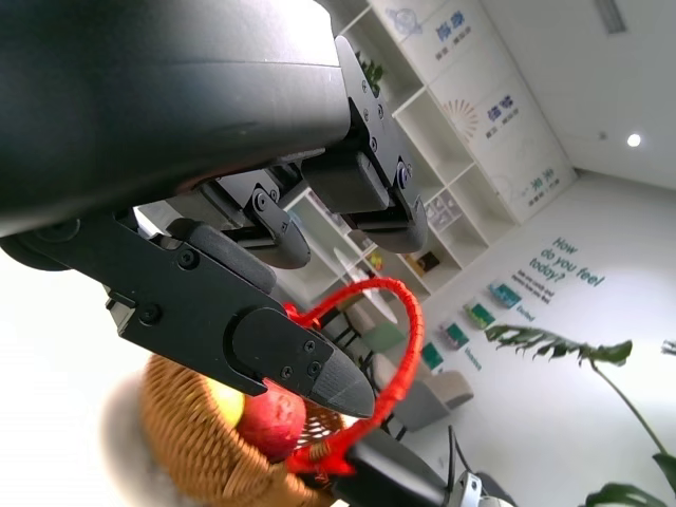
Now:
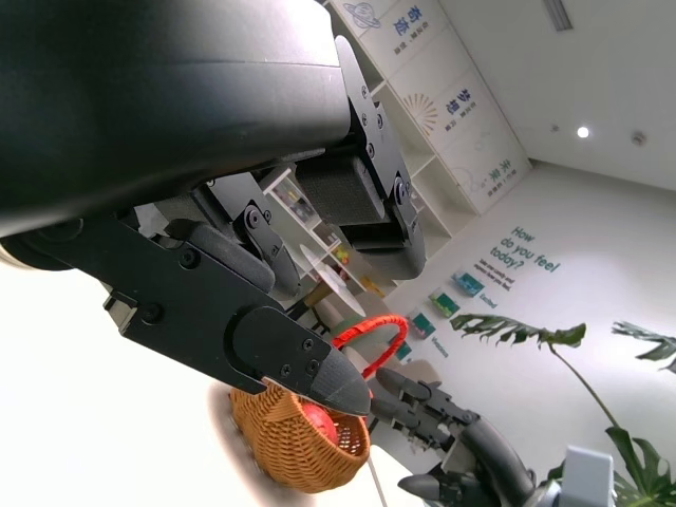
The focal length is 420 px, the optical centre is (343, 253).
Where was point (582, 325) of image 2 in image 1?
[628, 343]
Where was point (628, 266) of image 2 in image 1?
out of view
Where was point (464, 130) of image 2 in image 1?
[505, 137]
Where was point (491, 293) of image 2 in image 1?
[529, 305]
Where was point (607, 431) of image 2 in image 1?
[655, 458]
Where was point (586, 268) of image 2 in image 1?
[633, 284]
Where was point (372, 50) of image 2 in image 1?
[413, 55]
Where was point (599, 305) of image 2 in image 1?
[647, 323]
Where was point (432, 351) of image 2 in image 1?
[465, 362]
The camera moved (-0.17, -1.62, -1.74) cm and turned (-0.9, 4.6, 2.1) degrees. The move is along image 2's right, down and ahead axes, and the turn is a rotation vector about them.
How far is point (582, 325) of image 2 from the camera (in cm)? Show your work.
In image 1: (628, 343)
Lens distortion: small
With the camera's turn undone = (628, 343) rotated by (0.9, -4.6, -2.1) degrees = (583, 323)
Parallax in y = 323 − 325 = -2 px, too small to triangulate
Depth ≈ 188.1 cm
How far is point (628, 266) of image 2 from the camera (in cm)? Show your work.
In image 1: out of view, so can't triangulate
Depth ≈ 276.1 cm
